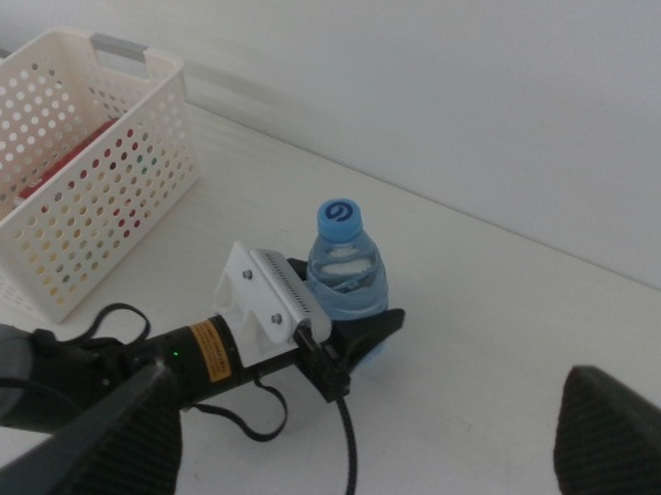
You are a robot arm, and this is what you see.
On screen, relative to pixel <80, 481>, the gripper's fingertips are higher.
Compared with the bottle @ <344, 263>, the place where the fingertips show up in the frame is lower.
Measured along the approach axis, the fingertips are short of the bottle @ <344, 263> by 31.6 cm.
